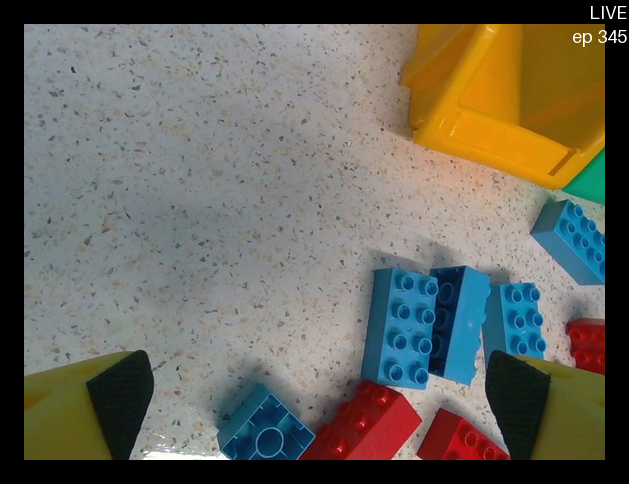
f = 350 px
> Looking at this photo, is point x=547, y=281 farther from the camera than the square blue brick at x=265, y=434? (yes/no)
Yes.
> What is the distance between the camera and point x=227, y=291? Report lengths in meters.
0.184
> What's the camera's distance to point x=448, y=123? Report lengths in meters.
0.199
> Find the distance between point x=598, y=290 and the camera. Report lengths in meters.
0.283
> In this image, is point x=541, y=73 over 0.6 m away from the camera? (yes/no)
No.
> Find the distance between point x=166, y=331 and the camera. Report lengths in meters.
0.171
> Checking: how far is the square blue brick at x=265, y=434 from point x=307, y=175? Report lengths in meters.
0.138
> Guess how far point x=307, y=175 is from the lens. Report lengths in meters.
0.208
